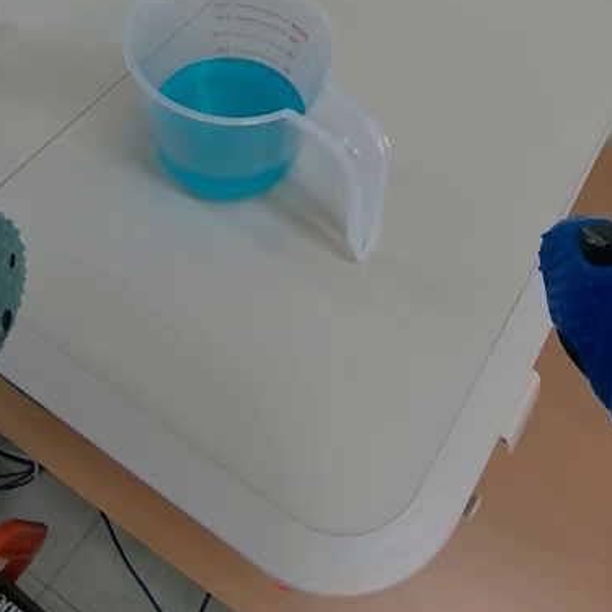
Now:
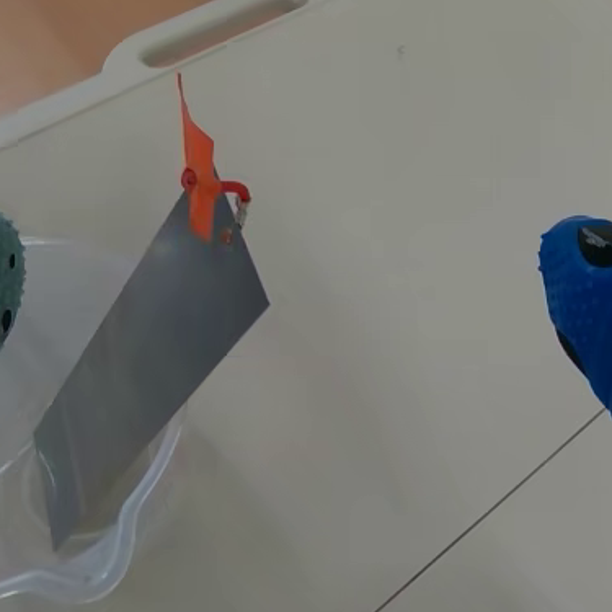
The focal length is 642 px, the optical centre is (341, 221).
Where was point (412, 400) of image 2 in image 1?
out of view
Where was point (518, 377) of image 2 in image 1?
out of view
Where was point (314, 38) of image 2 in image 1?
out of view
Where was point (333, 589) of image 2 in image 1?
[104, 59]
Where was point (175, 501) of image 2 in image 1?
out of view
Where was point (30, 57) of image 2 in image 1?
out of view
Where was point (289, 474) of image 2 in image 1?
[63, 21]
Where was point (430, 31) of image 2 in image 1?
out of view
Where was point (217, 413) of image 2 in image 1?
[8, 6]
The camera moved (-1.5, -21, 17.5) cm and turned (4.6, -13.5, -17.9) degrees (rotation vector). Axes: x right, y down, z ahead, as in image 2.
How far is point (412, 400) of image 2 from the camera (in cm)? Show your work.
In image 1: out of view, so can't triangulate
Depth by eye ≈ 24.9 cm
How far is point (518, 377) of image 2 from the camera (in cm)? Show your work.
In image 1: out of view, so can't triangulate
Depth by eye ≈ 25.6 cm
